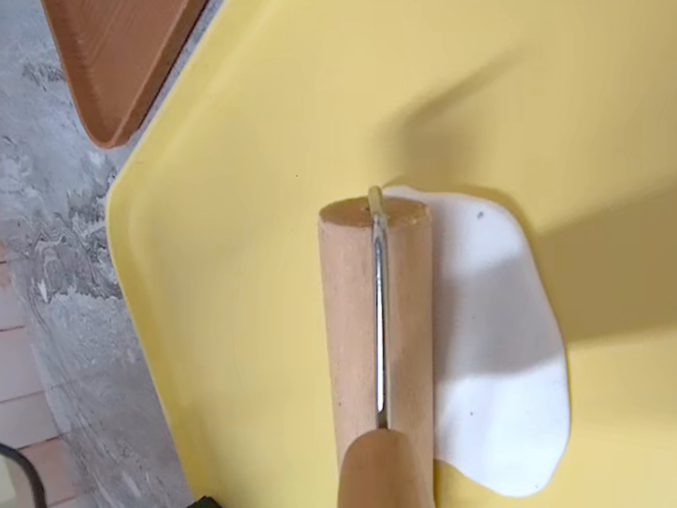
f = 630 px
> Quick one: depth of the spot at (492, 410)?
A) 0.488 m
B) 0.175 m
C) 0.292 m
B
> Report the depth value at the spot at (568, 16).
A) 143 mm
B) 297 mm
A
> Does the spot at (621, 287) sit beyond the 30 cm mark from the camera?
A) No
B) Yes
A
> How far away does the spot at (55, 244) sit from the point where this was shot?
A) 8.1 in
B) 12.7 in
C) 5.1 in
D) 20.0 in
D
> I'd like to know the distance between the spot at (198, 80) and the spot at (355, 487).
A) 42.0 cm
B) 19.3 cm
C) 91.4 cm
B
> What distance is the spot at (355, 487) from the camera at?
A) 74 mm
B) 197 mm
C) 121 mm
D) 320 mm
C
